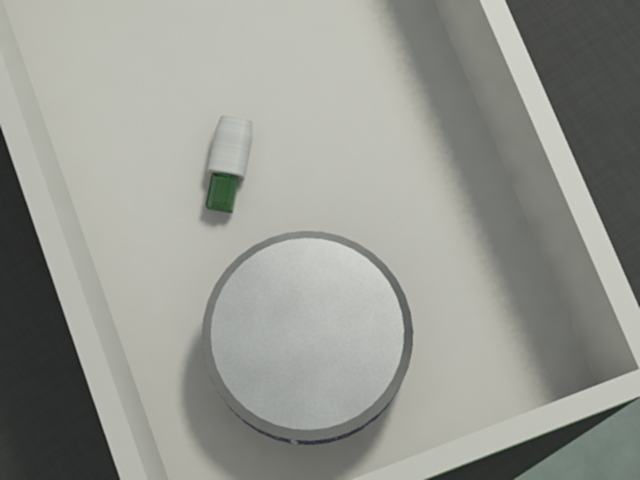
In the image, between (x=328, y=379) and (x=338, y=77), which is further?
(x=338, y=77)

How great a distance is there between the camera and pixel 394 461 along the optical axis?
53.8 centimetres

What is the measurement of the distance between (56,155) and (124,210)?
4.0 cm

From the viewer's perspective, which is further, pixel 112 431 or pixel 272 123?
pixel 272 123

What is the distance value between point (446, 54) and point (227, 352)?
170 mm

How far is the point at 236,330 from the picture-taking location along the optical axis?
20.28 inches

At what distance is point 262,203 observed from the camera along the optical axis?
0.562 meters

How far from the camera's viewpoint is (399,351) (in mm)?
513

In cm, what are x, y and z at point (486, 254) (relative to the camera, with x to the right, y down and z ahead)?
(7.2, 0.6, 55.7)

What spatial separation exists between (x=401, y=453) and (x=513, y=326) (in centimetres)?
7.2

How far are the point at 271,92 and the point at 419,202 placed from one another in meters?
0.082

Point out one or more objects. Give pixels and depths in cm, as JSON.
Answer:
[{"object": "can", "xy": [307, 337], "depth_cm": 51.4}]

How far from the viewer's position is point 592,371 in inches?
21.42

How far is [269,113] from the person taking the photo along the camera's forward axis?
57.1 centimetres

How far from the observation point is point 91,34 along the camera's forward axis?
580 mm

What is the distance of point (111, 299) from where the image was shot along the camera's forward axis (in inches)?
21.80

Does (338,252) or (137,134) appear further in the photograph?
(137,134)

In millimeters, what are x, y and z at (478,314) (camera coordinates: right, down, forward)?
(68, 32, 551)
